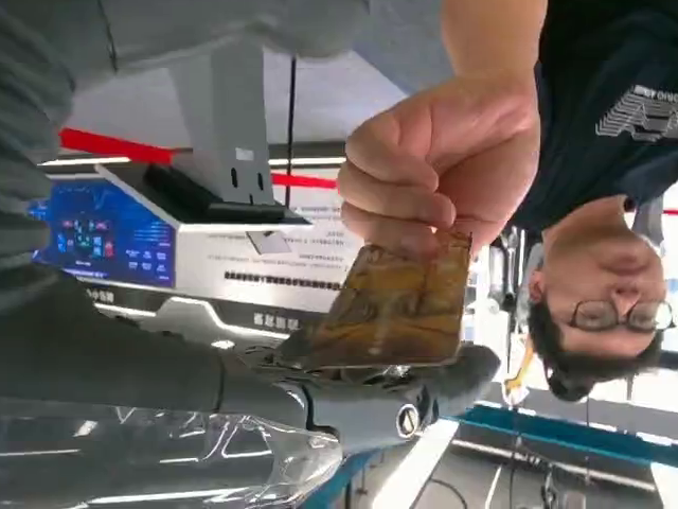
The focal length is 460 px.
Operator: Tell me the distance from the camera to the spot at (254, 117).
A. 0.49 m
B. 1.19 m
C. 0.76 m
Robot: B. 1.19 m
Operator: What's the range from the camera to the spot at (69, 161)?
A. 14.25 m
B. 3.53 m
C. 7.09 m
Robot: C. 7.09 m
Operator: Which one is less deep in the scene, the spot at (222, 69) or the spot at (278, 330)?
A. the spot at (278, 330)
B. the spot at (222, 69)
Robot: B. the spot at (222, 69)
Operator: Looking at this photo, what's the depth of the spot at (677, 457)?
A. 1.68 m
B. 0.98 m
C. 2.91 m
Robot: C. 2.91 m
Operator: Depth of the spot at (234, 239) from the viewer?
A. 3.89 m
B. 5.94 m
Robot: B. 5.94 m
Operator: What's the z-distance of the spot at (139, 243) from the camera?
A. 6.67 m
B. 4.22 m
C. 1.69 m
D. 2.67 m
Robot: A. 6.67 m
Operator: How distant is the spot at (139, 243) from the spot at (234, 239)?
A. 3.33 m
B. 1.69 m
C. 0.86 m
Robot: B. 1.69 m
